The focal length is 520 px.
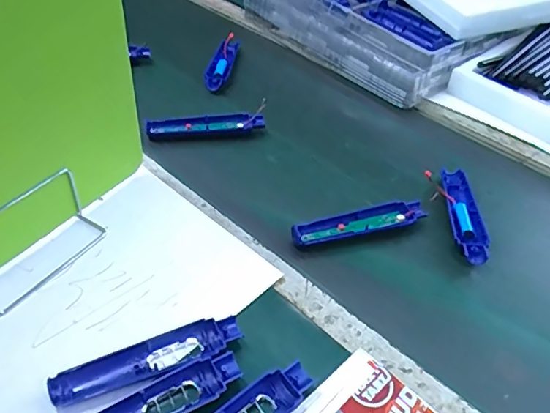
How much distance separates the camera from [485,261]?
60.0 cm

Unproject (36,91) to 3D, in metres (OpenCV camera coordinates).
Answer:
(-0.213, -0.103, 0.459)

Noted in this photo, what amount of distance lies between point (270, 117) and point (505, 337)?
0.451 metres

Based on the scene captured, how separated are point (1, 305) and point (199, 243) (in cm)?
21.4

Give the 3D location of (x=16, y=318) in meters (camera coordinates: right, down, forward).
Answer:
(-0.258, 0.111, 0.514)

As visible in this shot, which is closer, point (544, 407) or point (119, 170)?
point (544, 407)

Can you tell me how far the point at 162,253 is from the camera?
58.9 cm

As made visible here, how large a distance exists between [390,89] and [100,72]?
493 mm

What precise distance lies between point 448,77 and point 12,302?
0.730 metres

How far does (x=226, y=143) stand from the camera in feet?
2.486

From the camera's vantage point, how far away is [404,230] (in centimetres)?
63.7

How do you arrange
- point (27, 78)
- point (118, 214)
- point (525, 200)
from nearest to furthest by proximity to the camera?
point (27, 78) < point (118, 214) < point (525, 200)

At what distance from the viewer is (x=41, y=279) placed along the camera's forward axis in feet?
1.796

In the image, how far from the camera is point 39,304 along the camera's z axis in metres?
0.524

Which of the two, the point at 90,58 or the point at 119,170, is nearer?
the point at 90,58

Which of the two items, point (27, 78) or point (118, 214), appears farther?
point (118, 214)

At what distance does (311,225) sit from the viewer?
2.051 ft

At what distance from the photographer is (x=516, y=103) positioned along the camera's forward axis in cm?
84.4

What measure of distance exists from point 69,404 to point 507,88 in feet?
2.597

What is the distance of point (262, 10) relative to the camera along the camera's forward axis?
102.2cm

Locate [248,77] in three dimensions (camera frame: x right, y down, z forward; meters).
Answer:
(-0.047, -0.229, 0.915)

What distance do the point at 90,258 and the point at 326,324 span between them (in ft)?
0.884

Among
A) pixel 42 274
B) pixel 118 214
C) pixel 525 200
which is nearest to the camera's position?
pixel 42 274
